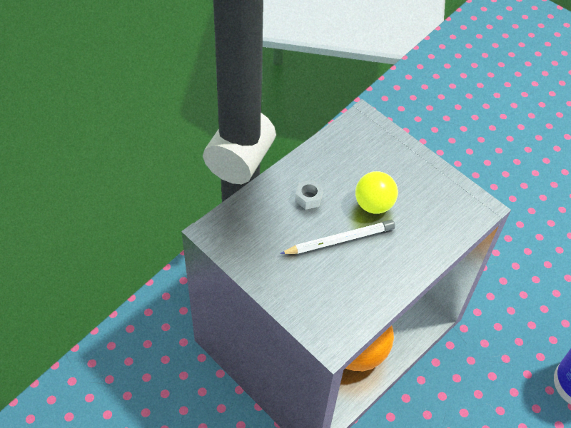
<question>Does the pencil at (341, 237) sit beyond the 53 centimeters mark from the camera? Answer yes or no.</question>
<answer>Yes</answer>
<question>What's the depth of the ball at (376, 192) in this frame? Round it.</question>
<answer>That's 80 centimeters.</answer>
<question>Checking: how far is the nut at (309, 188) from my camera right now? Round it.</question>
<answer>It's 84 centimeters away.</answer>
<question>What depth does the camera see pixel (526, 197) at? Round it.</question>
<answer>Close to 116 centimeters.</answer>
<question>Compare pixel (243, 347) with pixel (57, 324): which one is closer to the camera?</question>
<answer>Should be pixel (243, 347).</answer>
